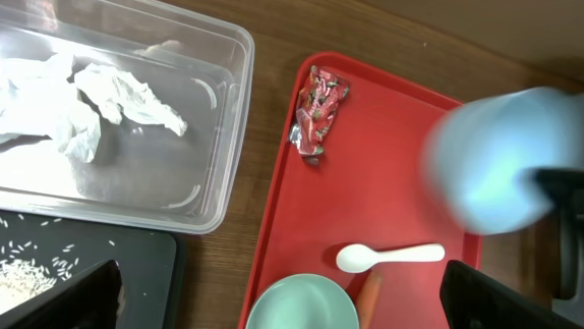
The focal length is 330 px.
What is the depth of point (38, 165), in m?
0.32
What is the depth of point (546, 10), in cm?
43.1
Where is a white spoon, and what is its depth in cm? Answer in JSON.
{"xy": [357, 258], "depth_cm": 38.6}
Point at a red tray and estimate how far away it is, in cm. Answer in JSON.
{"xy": [357, 200], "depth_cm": 41.3}
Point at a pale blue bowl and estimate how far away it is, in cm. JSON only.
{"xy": [302, 313], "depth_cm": 35.5}
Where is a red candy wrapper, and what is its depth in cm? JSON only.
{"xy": [323, 93], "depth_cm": 40.5}
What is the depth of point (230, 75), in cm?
38.2
